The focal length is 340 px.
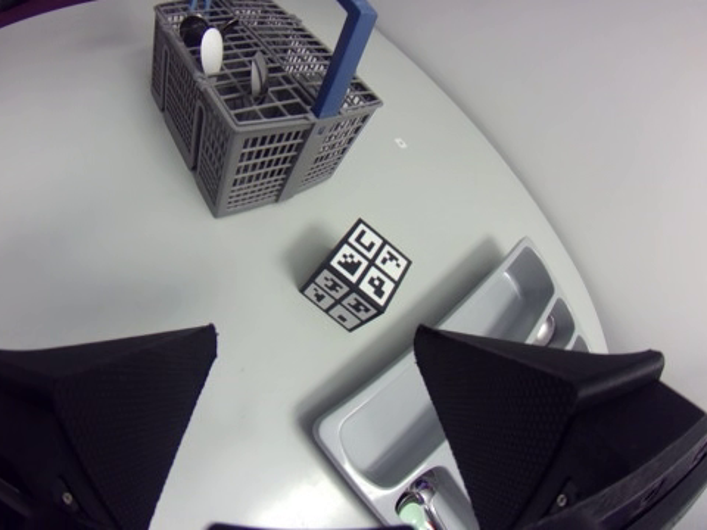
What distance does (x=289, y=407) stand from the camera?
0.813ft

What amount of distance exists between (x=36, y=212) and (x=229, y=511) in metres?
0.31

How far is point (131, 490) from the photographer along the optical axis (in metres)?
0.05

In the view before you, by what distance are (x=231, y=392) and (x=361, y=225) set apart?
0.560ft

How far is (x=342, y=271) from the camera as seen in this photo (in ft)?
0.83

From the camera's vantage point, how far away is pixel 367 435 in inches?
10.36

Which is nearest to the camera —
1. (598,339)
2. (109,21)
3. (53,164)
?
(53,164)

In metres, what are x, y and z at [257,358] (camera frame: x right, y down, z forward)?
(-0.076, 0.076, 0.253)

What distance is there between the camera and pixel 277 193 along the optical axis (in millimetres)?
302

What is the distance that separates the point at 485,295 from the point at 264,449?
0.31 m

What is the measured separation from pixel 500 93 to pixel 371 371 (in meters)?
0.58

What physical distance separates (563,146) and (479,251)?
0.32 meters

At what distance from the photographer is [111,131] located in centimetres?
26.7

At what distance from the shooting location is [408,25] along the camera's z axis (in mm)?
616

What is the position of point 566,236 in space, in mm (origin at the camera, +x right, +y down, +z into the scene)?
(439, -52, 587)

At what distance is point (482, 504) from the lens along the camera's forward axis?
0.204 ft

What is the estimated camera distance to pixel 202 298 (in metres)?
0.25

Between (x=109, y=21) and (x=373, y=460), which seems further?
(x=109, y=21)

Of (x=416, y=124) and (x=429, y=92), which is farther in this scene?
(x=429, y=92)

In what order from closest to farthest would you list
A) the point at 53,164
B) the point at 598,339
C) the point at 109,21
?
the point at 53,164
the point at 109,21
the point at 598,339

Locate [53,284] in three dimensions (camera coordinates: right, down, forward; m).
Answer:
(-0.242, 0.020, 0.192)

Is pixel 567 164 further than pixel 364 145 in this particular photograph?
Yes

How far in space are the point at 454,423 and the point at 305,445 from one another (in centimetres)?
20.1
